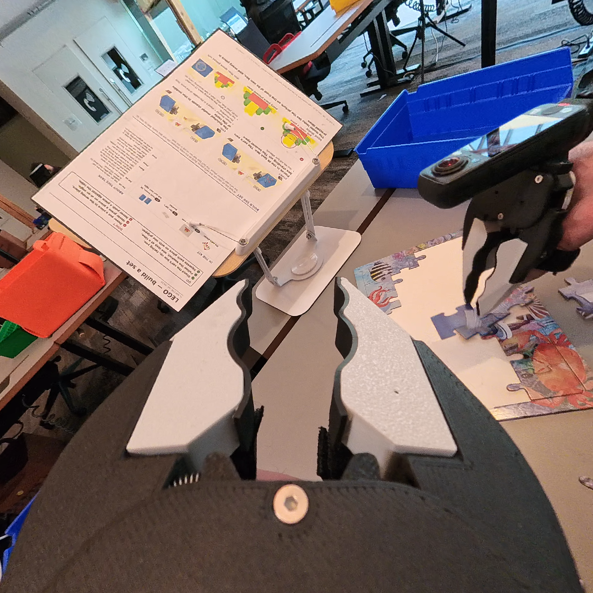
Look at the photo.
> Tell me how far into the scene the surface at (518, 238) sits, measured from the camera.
It's roughly 26 centimeters from the lens.
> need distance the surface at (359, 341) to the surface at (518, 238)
Just about 25 centimeters.
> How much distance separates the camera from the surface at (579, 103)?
Close to 21 centimeters.
